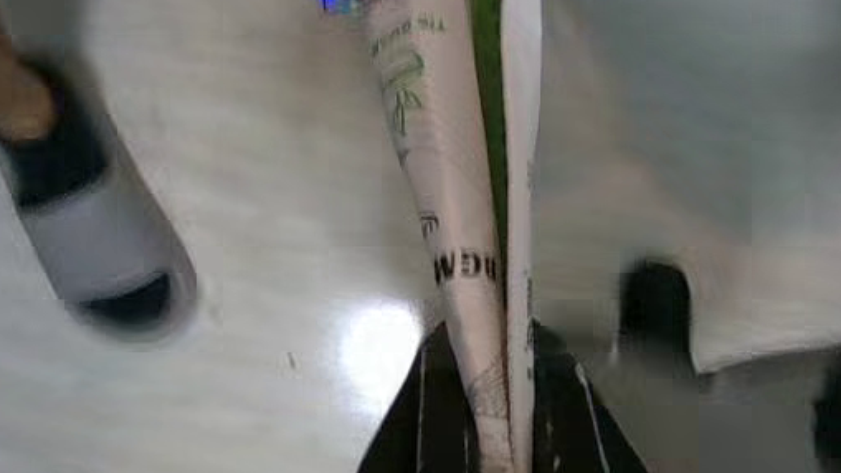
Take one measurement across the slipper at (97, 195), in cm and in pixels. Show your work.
True size: about 9.6 cm
Edge pixels: (28, 235), (137, 173)
Size in the image = sqrt((137 - 28)^2 + (235 - 173)^2) = 125 px
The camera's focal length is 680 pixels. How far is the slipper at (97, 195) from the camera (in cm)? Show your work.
Distance from the camera = focal length * true size / size in the image = 680 * 9.6 / 125 = 52.2 cm
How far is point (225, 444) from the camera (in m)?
0.562
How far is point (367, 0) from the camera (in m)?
0.095
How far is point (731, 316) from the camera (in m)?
0.601
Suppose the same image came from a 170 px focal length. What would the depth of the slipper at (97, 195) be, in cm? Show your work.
Distance from the camera = focal length * true size / size in the image = 170 * 9.6 / 125 = 13.1 cm
